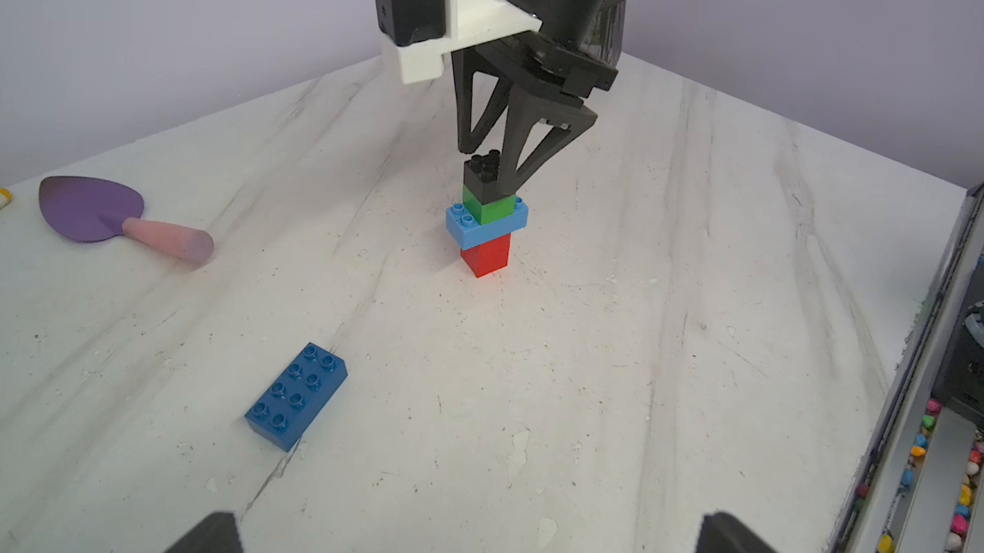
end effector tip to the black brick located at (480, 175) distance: 289 millimetres
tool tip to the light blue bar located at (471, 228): 294 millimetres
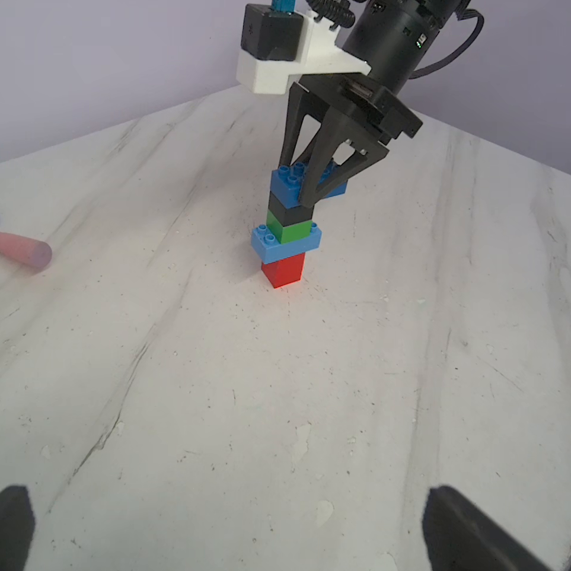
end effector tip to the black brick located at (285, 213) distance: 291 millimetres
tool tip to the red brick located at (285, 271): 333 millimetres
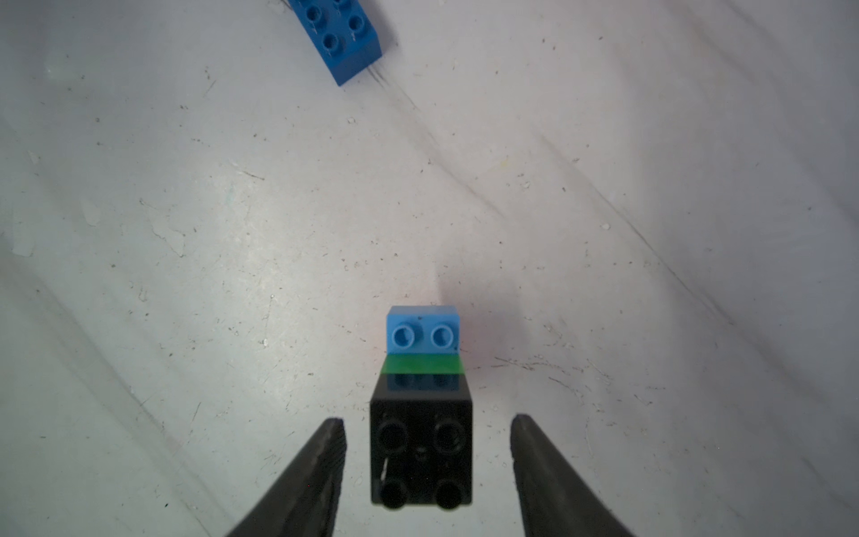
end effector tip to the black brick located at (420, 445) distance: 3 millimetres
